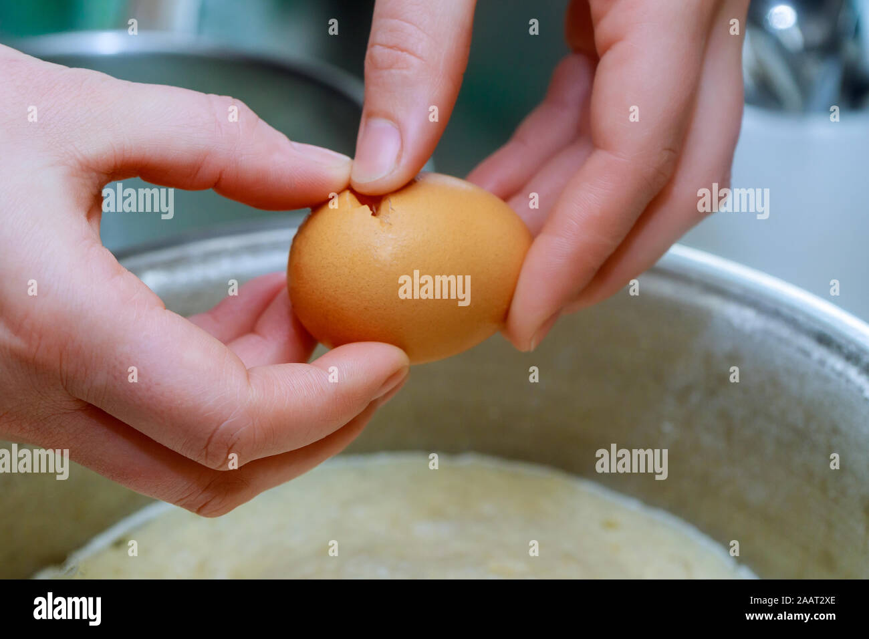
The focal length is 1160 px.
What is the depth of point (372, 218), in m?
0.27
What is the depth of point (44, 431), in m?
0.26
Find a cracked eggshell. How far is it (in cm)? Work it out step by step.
Location: (400, 248)
Edge pixels: (289, 284), (530, 244)
Apparent size = sqrt((530 - 289)^2 + (284 - 244)^2) = 244 px
True size: about 5.7 cm
Depth = focal length * true size / apparent size = 1160 * 5.7 / 244 = 27.1 cm
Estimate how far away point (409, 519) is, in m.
0.36
